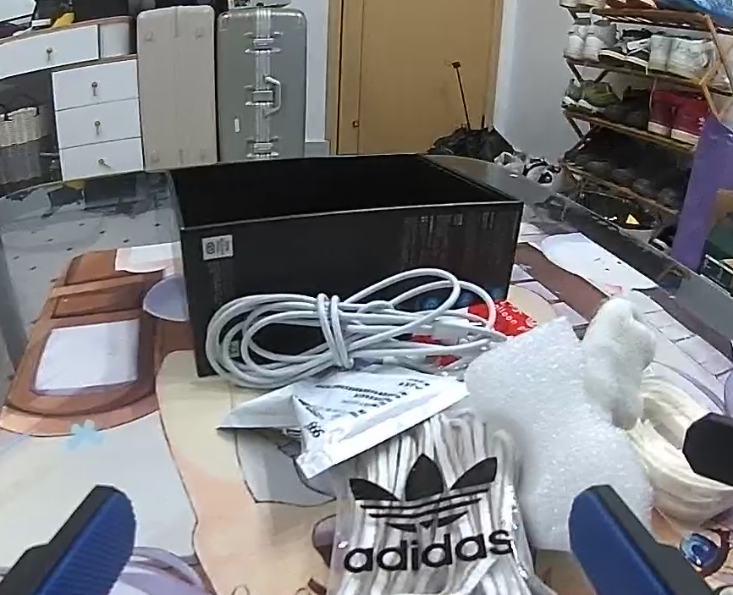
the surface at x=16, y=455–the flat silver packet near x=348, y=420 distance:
14.4 cm
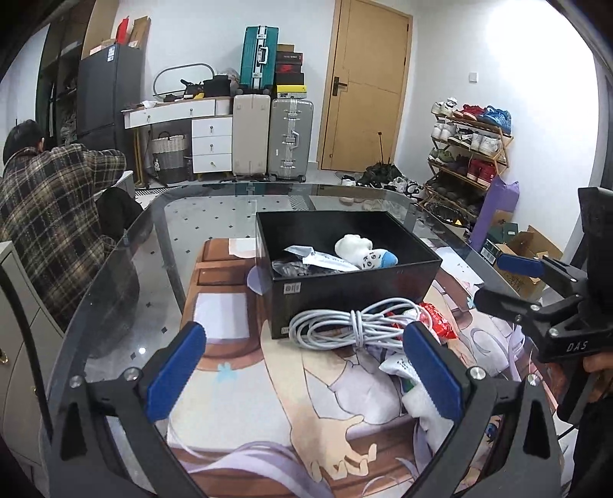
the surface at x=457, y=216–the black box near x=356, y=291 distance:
111.8 cm
